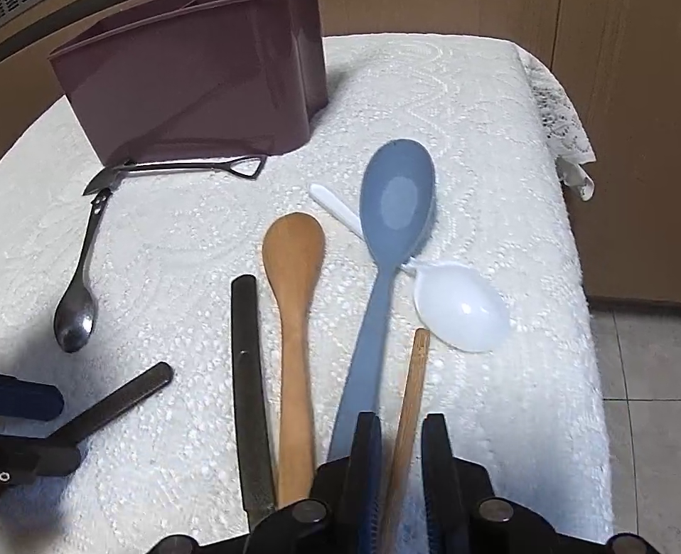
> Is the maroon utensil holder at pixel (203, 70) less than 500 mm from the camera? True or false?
true
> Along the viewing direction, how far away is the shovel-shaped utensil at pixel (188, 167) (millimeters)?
Around 270 mm.
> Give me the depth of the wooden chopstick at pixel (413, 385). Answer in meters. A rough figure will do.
Its depth is about 0.15 m.
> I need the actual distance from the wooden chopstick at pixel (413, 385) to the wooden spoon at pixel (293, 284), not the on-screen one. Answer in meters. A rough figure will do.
It's about 0.07 m.
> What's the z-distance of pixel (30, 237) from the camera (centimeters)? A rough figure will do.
Its depth is about 27 cm.
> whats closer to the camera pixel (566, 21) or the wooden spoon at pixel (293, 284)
It looks like the wooden spoon at pixel (293, 284) is nearer.
